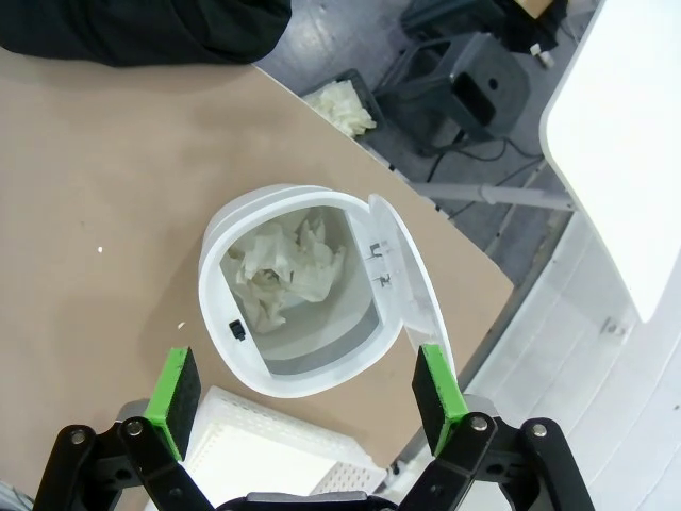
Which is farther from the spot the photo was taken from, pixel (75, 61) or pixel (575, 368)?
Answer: pixel (575, 368)
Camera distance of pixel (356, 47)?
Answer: roughly 46.9 inches
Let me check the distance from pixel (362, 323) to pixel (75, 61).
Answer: roughly 13.8 inches
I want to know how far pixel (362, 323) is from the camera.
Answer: roughly 12.2 inches
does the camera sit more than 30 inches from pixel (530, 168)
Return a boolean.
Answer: true
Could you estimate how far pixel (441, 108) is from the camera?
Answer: roughly 39.5 inches
